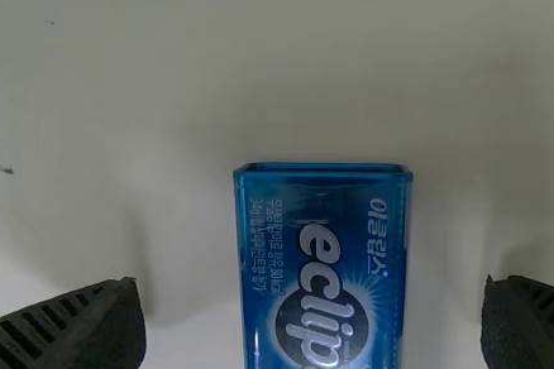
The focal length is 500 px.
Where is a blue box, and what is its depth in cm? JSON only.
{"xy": [324, 231], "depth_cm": 10.9}
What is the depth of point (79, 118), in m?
0.120
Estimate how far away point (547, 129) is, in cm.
11.9
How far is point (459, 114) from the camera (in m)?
0.118
